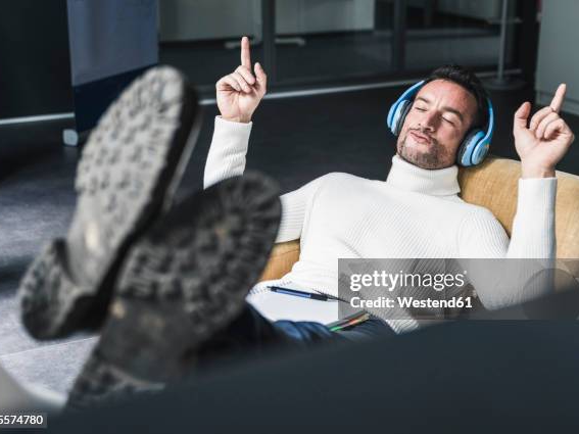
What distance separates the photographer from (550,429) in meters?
0.49

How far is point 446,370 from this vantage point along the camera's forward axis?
0.49 m

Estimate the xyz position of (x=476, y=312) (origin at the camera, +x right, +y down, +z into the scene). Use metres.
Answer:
(0.39, 0.20, 1.75)

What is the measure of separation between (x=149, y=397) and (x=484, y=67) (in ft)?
21.5

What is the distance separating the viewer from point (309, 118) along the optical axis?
17.8ft

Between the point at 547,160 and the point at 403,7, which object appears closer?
the point at 547,160

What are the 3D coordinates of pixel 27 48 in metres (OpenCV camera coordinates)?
(-1.57, -1.01, 5.02)

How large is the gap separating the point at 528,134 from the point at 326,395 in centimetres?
123

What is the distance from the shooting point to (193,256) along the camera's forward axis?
646 millimetres

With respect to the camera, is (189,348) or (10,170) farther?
(10,170)

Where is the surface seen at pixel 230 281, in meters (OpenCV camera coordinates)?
(-0.05, 0.05, 0.66)

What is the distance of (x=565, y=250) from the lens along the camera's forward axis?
177cm

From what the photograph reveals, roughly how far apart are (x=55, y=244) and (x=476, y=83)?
1430 mm

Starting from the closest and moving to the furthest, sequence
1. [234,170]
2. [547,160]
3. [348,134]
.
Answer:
1. [547,160]
2. [234,170]
3. [348,134]

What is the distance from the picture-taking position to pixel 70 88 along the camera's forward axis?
523 cm

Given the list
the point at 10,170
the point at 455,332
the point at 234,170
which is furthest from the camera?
the point at 10,170

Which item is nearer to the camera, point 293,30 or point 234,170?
point 234,170

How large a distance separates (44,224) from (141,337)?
305 centimetres

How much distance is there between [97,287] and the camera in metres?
0.67

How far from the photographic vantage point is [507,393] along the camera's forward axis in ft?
1.63

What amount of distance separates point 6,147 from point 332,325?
11.5 ft

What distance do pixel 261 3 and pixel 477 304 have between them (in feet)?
14.4

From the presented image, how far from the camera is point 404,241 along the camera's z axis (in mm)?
1782
